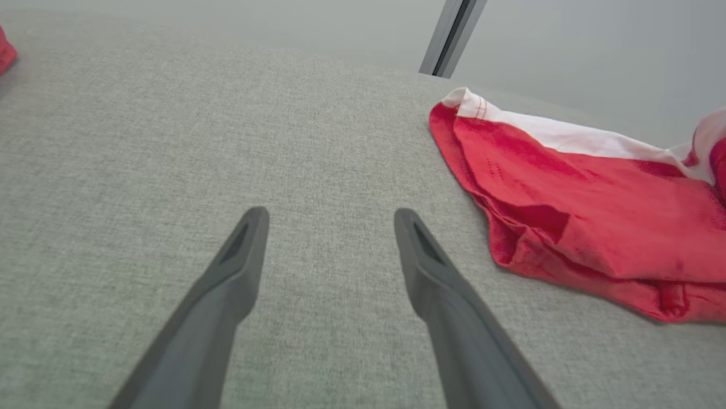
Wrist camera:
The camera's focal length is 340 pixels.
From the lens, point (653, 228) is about 204 millimeters away.
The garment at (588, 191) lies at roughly 225 millimeters from the camera.
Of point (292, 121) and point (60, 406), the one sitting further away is point (292, 121).
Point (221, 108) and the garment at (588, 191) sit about 247 millimeters from each other.
